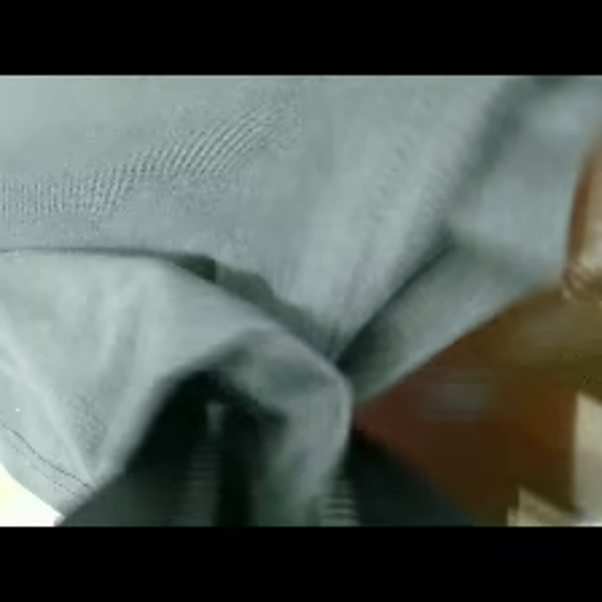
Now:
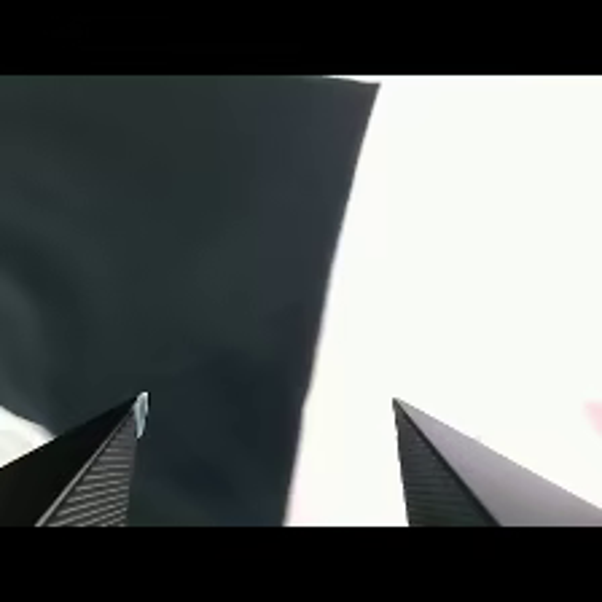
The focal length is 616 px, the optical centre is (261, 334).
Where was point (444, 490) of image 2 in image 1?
on the gripper
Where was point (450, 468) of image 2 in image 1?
on the gripper
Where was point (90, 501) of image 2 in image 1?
on the gripper
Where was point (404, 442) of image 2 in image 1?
on the gripper
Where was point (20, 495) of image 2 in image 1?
on the gripper
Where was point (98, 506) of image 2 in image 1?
on the gripper
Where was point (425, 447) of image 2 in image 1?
on the gripper
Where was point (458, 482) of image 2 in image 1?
on the gripper
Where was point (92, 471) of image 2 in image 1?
on the gripper
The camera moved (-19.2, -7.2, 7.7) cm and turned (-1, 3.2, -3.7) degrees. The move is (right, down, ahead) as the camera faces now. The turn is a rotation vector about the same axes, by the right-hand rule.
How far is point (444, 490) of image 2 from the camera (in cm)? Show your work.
Same point in image 1: it moves with the camera, so can't triangulate
Estimated depth ≈ 13.2 cm
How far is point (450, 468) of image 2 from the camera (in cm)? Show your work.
Same point in image 1: it moves with the camera, so can't triangulate
Estimated depth ≈ 12.8 cm
